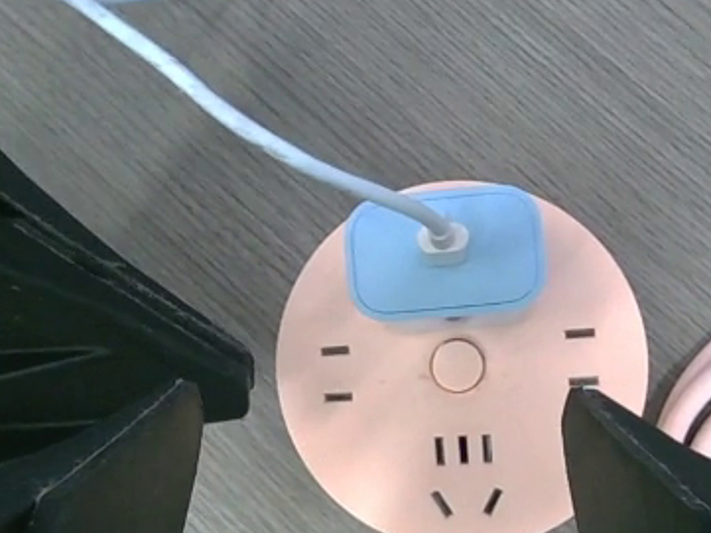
Question: Now determine: the point at (x=418, y=524) or the point at (x=453, y=138), which is farther from the camera? Tell me briefly.
Answer: The point at (x=453, y=138) is farther.

Question: Give the range difference of the point at (x=530, y=333) relative to the point at (x=146, y=380). Measure in mm. A rough figure will do. Tell me briefly.
Answer: The point at (x=530, y=333) is farther by 34 mm.

Question: Checking: how far is the point at (x=193, y=34) from my camera right now? Measure in mm. A rough figure will do. Tell me briefly.
Answer: It's about 256 mm away.

Question: Say the depth of the point at (x=452, y=181). Measure in mm. A rough figure will do. Tell me briefly.
Answer: About 237 mm from the camera.

Question: Estimate the distance between the camera and the point at (x=381, y=410). Measure in mm. A rough figure will do. Tell me briefly.
Answer: Roughly 207 mm.

